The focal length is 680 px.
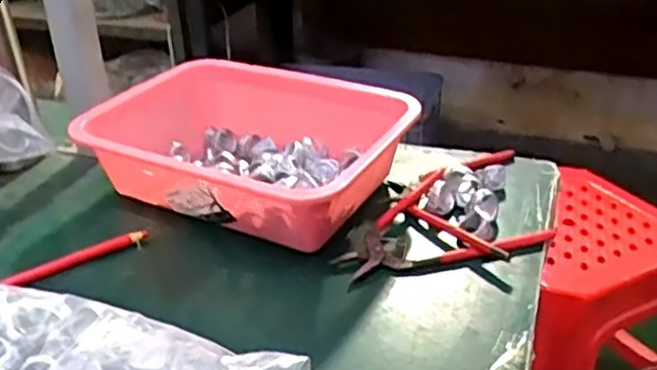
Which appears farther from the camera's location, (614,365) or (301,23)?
(301,23)

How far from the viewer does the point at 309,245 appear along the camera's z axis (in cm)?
51.0

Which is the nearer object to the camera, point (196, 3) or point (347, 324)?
point (347, 324)

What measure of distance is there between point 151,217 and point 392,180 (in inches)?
8.47

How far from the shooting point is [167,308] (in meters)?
0.49

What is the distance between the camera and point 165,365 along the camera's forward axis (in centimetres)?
39.6

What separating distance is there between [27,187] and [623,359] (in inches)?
39.87

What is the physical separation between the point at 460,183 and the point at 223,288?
21.8cm

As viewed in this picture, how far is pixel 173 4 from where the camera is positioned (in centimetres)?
166.3

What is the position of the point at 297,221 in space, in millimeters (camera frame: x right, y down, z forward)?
(-23, 27, 498)

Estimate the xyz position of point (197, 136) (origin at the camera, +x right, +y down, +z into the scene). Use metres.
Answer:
(-0.131, -0.048, 0.684)

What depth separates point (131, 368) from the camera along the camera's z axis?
0.40 metres

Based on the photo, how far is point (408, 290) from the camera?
1.593 ft

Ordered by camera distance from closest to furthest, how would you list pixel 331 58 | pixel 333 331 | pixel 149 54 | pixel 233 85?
pixel 333 331 → pixel 233 85 → pixel 149 54 → pixel 331 58

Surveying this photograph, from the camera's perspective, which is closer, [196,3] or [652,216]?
[652,216]

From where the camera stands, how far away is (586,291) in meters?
0.87

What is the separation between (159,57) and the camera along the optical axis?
6.619 ft

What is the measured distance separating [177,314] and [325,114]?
245mm

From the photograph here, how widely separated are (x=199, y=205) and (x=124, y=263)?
0.236 feet

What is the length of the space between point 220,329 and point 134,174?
7.08 inches

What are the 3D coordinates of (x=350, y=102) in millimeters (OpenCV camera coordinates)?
(20, -75, 620)

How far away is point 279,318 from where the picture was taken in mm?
472

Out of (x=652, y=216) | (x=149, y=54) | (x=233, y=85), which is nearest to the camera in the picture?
(x=233, y=85)
